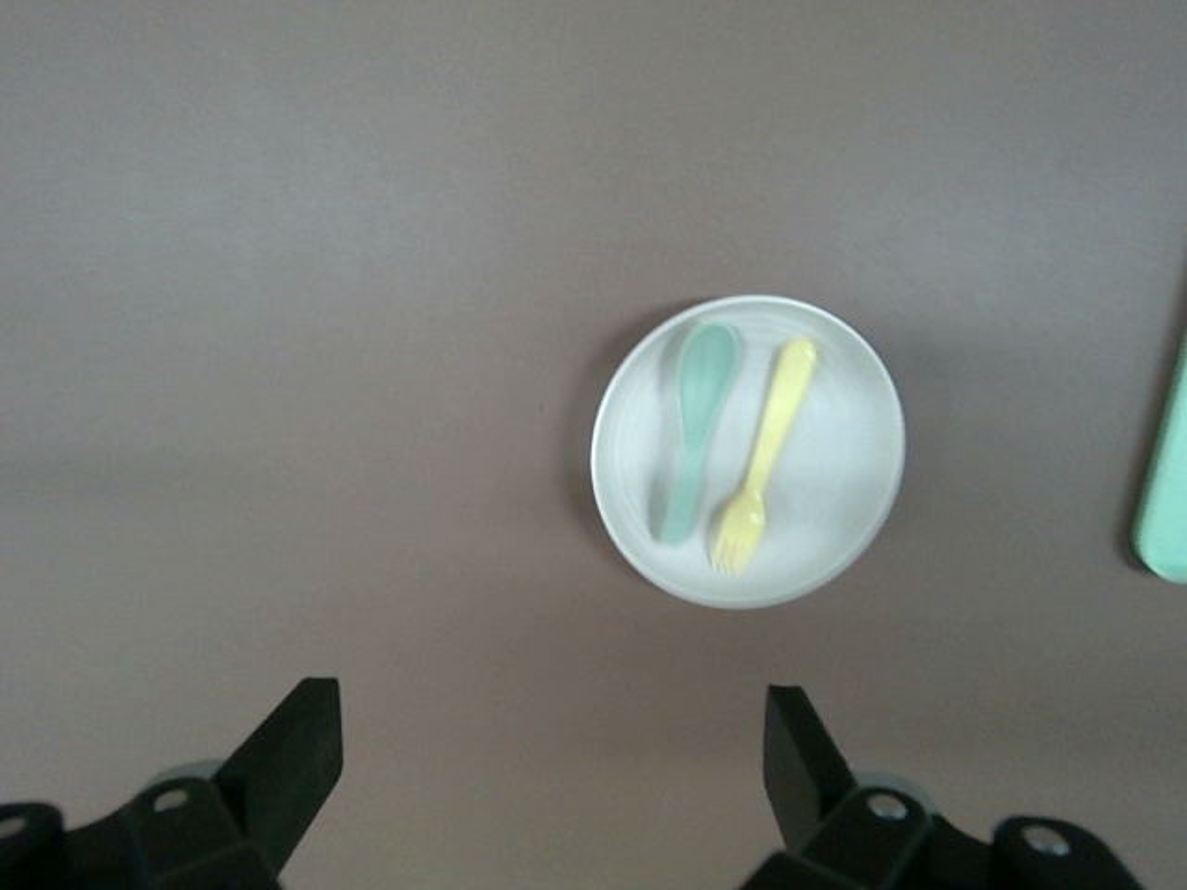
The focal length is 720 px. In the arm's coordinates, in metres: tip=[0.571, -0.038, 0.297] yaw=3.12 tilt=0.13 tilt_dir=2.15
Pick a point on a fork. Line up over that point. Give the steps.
Fork: at (744, 520)
Where the gripper would land: (548, 457)
Gap right in the picture ~ 0.127 m
Gap up in the picture ~ -0.044 m
Picture right, in the arm's axes = (cos(yaw), sin(yaw)) = (cos(3.12), sin(3.12)) = (-1.000, 0.022)
Picture up, in the arm's axes = (-sin(yaw), cos(yaw)) = (-0.022, -1.000)
Move = gap right * picture right + gap up * picture up = 0.127 * (-1.000, 0.022) + (-0.044) * (-0.022, -1.000) = (-0.126, 0.047) m
New position = tip + move = (0.571, -0.038) + (-0.126, 0.047) = (0.445, 0.009) m
Length of the move = sqrt((-0.126)**2 + 0.047**2) = 0.134 m
Already lined up (within 0.02 m)? 0.134 >= 0.02, so no
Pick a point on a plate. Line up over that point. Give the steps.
Plate: at (839, 471)
Where the gripper would land: (548, 457)
Gap right in the picture ~ 0.193 m
Gap up in the picture ~ -0.016 m
Picture right, in the arm's axes = (cos(yaw), sin(yaw)) = (cos(3.12), sin(3.12)) = (-1.000, 0.022)
Picture up, in the arm's axes = (-sin(yaw), cos(yaw)) = (-0.022, -1.000)
Move = gap right * picture right + gap up * picture up = 0.193 * (-1.000, 0.022) + (-0.016) * (-0.022, -1.000) = (-0.193, 0.020) m
New position = tip + move = (0.571, -0.038) + (-0.193, 0.020) = (0.378, -0.018) m
Length of the move = sqrt((-0.193)**2 + 0.020**2) = 0.194 m
Already lined up (within 0.02 m)? 0.194 >= 0.02, so no
